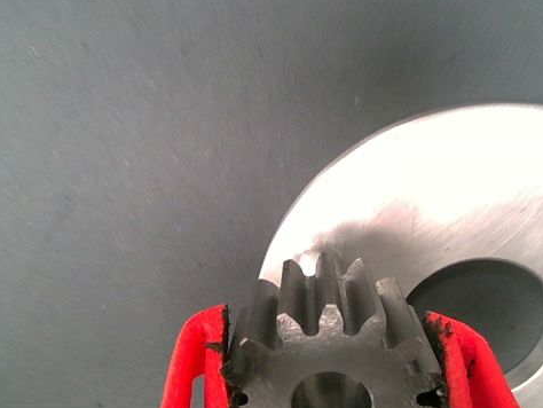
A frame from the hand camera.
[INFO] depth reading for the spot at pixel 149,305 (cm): 15.0
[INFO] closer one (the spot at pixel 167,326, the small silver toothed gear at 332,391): small silver toothed gear at 332,391
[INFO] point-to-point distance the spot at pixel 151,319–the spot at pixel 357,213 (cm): 7.8
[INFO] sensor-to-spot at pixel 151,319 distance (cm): 15.1
